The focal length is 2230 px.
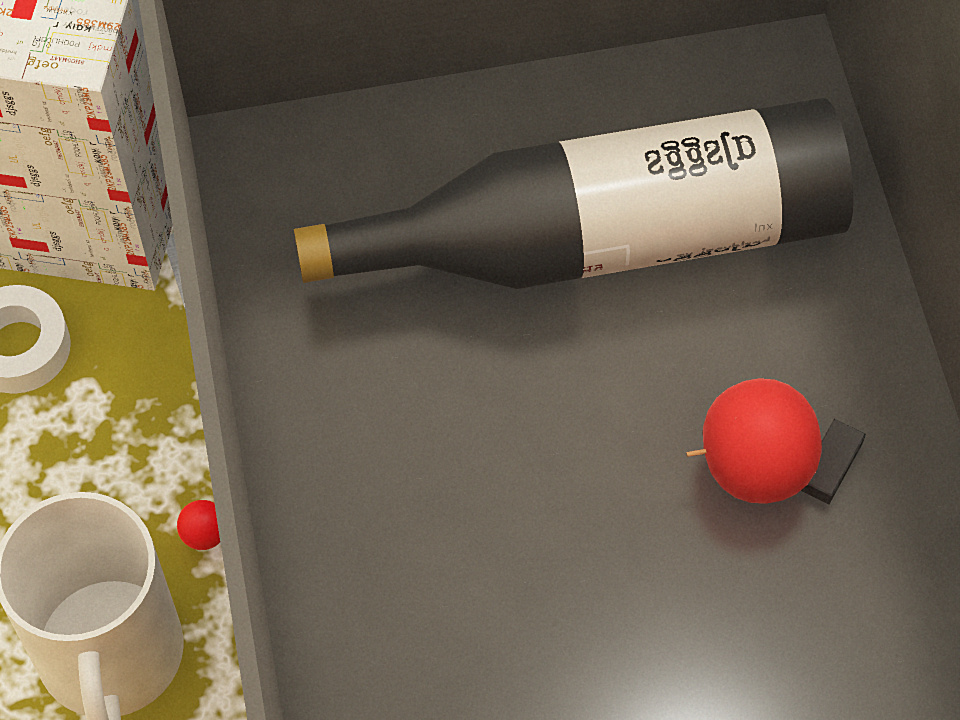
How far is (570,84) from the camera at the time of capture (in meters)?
1.314

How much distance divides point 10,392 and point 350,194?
0.730ft

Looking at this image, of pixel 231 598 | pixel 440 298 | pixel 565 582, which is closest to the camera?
pixel 231 598

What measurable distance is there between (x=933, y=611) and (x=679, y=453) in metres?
0.157

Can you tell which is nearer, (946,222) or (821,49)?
(946,222)

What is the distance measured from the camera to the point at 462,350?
4.038 ft

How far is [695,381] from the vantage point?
1221mm

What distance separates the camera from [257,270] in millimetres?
1256

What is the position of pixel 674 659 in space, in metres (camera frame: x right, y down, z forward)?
(0.100, 0.154, 1.145)

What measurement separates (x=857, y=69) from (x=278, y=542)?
17.04 inches

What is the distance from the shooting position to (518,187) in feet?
3.907

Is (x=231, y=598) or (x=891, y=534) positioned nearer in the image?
(x=231, y=598)

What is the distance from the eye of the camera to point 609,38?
4.321ft

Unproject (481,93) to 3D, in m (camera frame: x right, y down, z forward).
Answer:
(0.001, -0.157, 1.311)

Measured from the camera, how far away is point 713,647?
1.148m

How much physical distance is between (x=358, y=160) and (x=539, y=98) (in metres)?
0.114

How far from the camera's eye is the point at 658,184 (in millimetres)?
1194

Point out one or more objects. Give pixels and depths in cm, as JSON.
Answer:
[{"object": "block", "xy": [834, 460], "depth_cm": 118.4}, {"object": "ball", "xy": [199, 525], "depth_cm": 115.8}]
